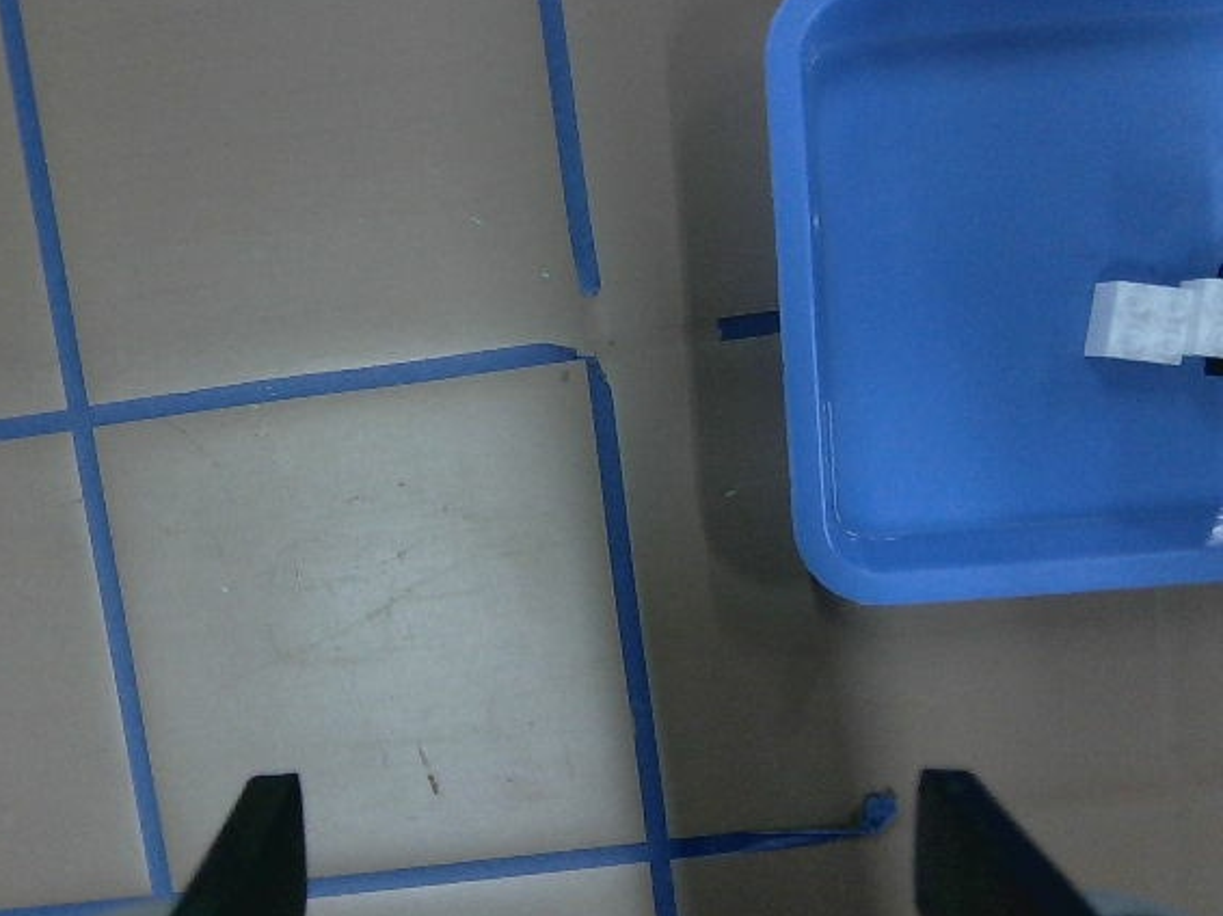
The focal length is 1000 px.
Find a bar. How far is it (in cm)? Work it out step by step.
Pixel: (1146, 318)
Edge pixels: (1153, 286), (1153, 364)
Size in pixels = 364 - 286 = 78 px
Real size: about 3.3 cm
Depth = focal length * real size / size in pixels = 1000 * 3.3 / 78 = 42.3 cm
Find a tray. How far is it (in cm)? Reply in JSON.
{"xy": [796, 335], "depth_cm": 41.5}
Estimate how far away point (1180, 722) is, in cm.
45.7
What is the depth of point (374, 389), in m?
0.459
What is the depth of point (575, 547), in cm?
46.2
